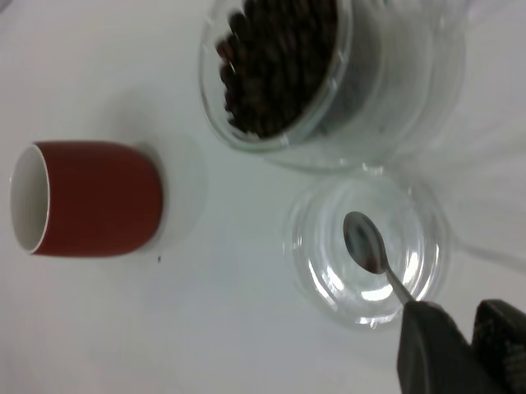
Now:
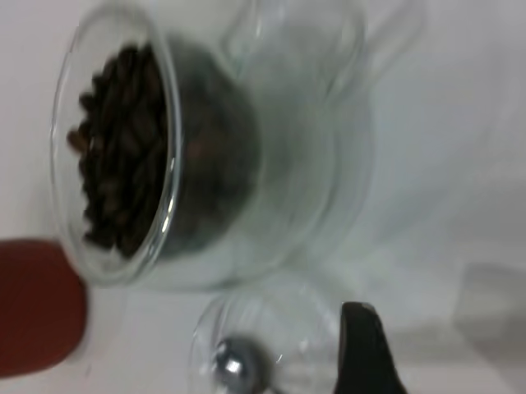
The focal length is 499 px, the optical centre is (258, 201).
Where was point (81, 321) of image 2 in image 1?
[159, 215]
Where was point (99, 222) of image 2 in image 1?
[239, 111]
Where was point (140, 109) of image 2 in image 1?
[285, 26]
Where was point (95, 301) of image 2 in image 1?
[172, 200]
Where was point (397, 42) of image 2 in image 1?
out of view
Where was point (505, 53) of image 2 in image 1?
out of view
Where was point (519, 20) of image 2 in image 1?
out of view
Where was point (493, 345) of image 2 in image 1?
out of view
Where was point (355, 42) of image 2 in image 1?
out of view
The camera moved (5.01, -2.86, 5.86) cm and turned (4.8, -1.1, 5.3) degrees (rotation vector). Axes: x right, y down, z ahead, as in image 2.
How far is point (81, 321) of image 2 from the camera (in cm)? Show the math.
Same point in image 1: (159, 215)
Lens distortion: small
With the camera's turn undone = (159, 215) rotated by (-4.8, 1.1, -5.3) degrees = (172, 266)
Shift in x = 172 − 81 = 91 px
Pixels from centre = 172 − 258 = -86 px
Depth = (focal length × move right − pixels from centre × move ahead) ÷ shift = (499 × 5.01 − (-86) × 5.86) ÷ 91 = (2499.99 − (-503.96)) ÷ 91 = 3003.95 ÷ 91 = 33.0 cm
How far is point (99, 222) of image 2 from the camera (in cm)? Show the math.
Same point in image 1: (239, 111)
Lens distortion: small
With the camera's turn undone = (239, 111) rotated by (-4.8, 1.1, -5.3) degrees = (243, 155)
Shift in x = 243 − 99 = 144 px
Pixels from centre = 243 − 258 = -15 px
Depth = (focal length × move right − pixels from centre × move ahead) ÷ shift = (499 × 5.01 − (-15) × 5.86) ÷ 144 = (2499.99 − (-87.9)) ÷ 144 = 2587.89 ÷ 144 = 18.0 cm
